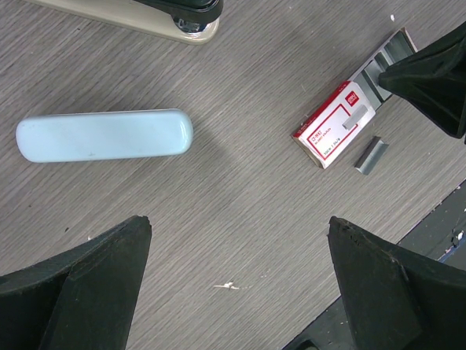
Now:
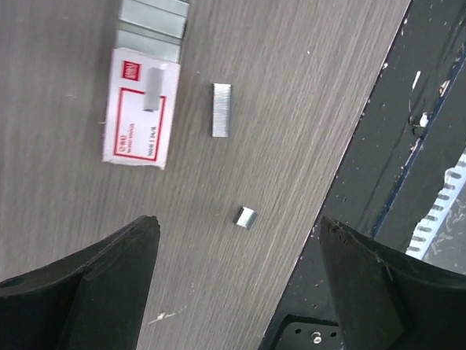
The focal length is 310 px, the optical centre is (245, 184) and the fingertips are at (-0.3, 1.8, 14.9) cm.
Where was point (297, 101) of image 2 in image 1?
[408, 177]
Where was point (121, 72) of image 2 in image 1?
[346, 95]
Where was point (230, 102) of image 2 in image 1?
[377, 153]
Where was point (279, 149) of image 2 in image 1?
[382, 201]
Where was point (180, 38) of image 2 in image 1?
[383, 100]
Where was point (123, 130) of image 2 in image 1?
[322, 129]
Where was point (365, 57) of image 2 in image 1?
[452, 176]
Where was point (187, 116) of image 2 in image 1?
[351, 145]
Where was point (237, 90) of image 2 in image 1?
[386, 149]
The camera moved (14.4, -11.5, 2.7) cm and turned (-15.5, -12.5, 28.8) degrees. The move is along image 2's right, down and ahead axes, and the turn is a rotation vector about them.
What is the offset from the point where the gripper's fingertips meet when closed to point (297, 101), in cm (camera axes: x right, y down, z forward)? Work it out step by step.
In image 1: (408, 177)
Lens distortion: small
Corrected for the turn = (408, 177) rotated by (15.5, 12.5, -28.8) degrees = (470, -34)
Shift in x = 470 - 297 = 173 px
Pixels from centre = 470 - 245 = 225 px
Depth = (focal length * move right - pixels from centre * move ahead) / shift = (310 * 14.4 - 225 * 2.7) / 173 = (4464 - 607.5) / 173 = 3856.5 / 173 = 22.3 cm
Right of the camera = (x - centre x) * depth / focal length = (297 - 245) * 22.3 / 310 = 3.7 cm
Down from the camera = (y - centre y) * depth / focal length = (101 - 184) * 22.3 / 310 = -6.0 cm
Offset = (right, down, depth) - fingertips = (3.7, -6.0, 22.3) - (-0.3, 1.8, 14.9) = (4.0, -7.8, 7.4) cm
Would the fingertips close on that exact spot? no
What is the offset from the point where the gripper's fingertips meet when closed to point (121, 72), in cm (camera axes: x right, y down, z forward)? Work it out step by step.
In image 1: (346, 95)
Lens distortion: small
Corrected for the turn = (346, 95) rotated by (15.5, 12.5, -28.8) degrees = (352, -86)
Shift in x = 352 - 121 = 231 px
Pixels from centre = 352 - 245 = 107 px
Depth = (focal length * move right - pixels from centre * move ahead) / shift = (310 * 14.4 - 107 * 2.7) / 231 = (4464 - 288.9) / 231 = 4175.1 / 231 = 18.1 cm
Right of the camera = (x - centre x) * depth / focal length = (121 - 245) * 18.1 / 310 = -7.2 cm
Down from the camera = (y - centre y) * depth / focal length = (72 - 184) * 18.1 / 310 = -6.5 cm
Offset = (right, down, depth) - fingertips = (-7.2, -6.5, 18.1) - (-0.3, 1.8, 14.9) = (-6.9, -8.3, 3.2) cm
Would the fingertips close on that exact spot? no
